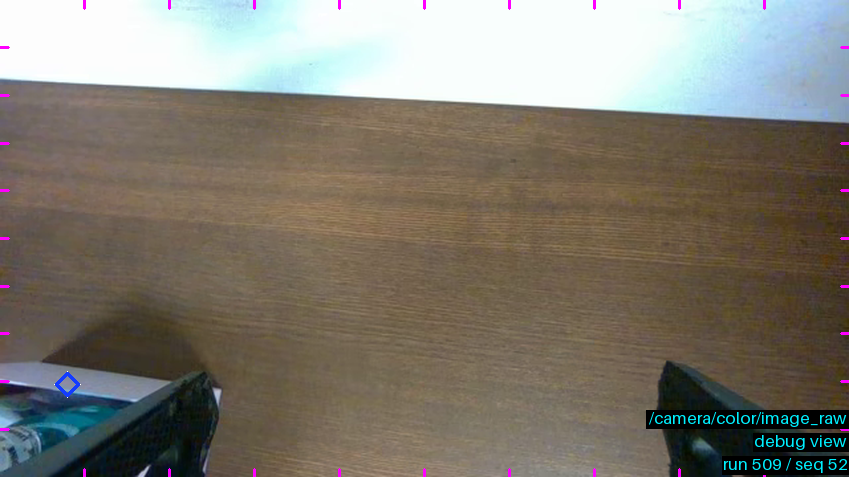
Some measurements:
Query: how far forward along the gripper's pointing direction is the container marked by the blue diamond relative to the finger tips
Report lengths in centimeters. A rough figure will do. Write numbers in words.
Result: eighteen centimetres
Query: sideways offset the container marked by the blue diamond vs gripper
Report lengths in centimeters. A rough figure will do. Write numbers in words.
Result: twenty-eight centimetres to the left
